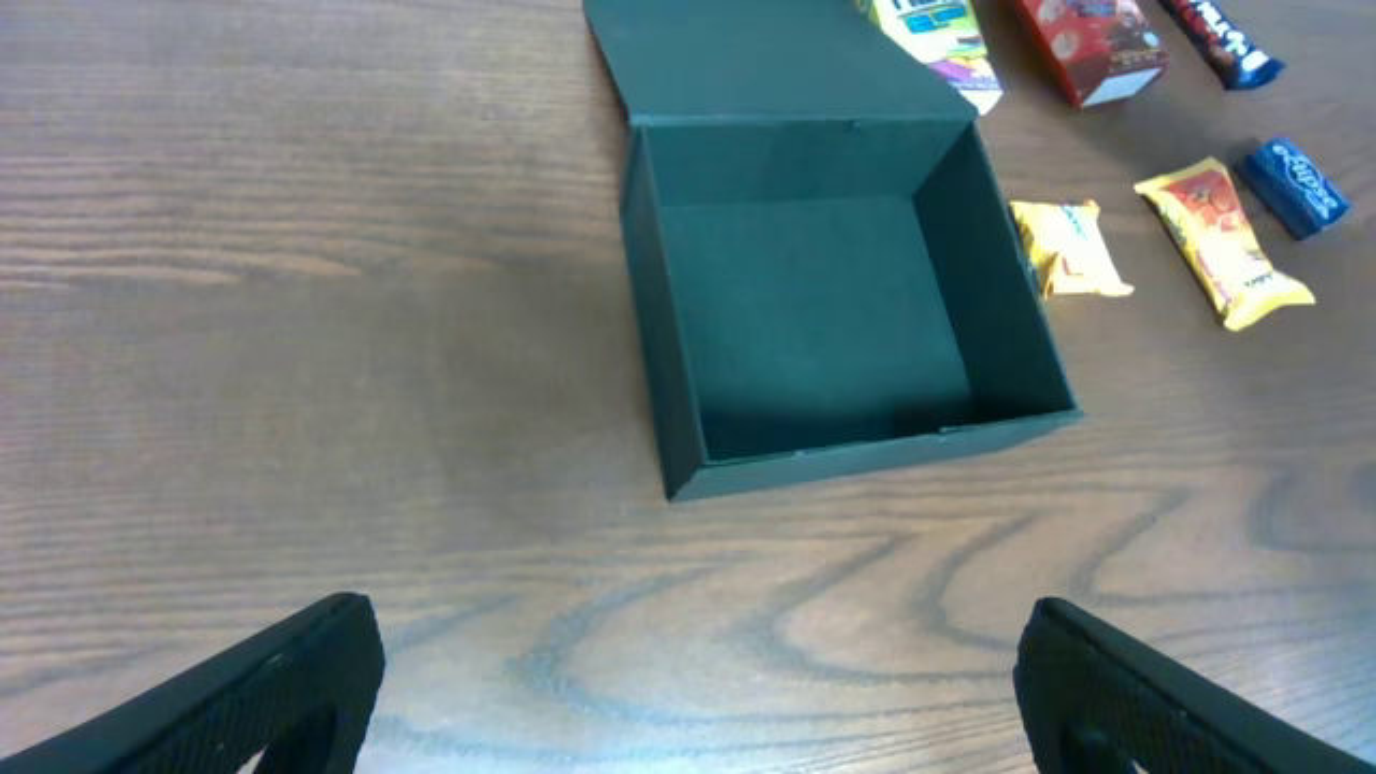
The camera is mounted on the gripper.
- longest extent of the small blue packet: 7.5cm.
